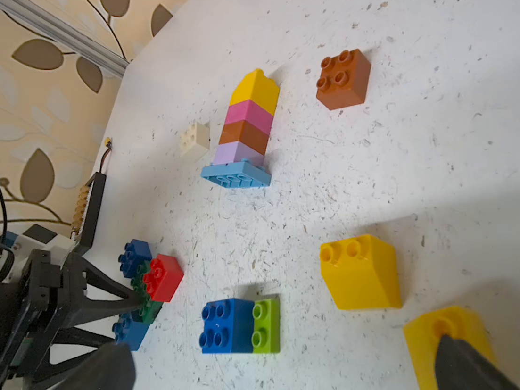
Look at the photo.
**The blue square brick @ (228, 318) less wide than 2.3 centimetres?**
nope

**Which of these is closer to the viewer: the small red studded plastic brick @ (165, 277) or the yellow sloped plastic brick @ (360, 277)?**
the yellow sloped plastic brick

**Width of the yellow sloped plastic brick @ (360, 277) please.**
3.9 centimetres

